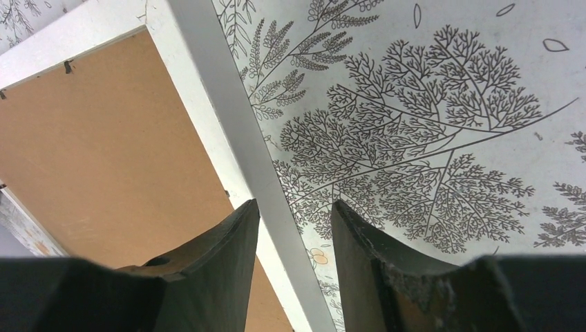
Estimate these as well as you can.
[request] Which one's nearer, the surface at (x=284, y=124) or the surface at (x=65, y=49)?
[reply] The surface at (x=284, y=124)
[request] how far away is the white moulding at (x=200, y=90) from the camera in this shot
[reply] 5.4 in
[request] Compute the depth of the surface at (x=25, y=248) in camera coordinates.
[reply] 28.6 in
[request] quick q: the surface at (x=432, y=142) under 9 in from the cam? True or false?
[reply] True
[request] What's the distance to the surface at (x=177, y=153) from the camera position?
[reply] 7.6 in
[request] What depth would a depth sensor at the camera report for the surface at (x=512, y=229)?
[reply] 5.1 in
